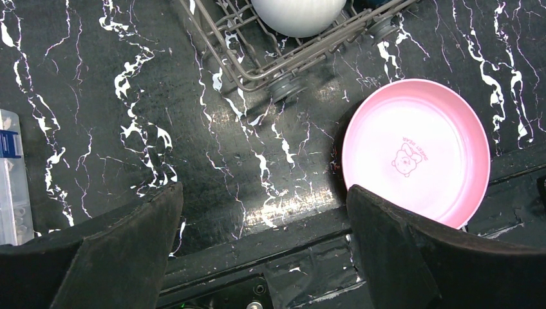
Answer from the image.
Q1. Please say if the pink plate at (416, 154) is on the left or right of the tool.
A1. Pretty sure it's right.

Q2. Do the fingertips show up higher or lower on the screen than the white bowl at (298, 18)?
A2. The fingertips are lower in the picture.

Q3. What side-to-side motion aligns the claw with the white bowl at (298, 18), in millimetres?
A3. Best guess: 35 millimetres to the right.

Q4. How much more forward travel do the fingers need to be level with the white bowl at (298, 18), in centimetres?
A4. 22.3 centimetres.

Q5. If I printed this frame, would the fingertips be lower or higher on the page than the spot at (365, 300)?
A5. In the frame, the fingertips appear higher than the spot at (365, 300).

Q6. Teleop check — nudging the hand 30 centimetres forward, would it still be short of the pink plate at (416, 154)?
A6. no

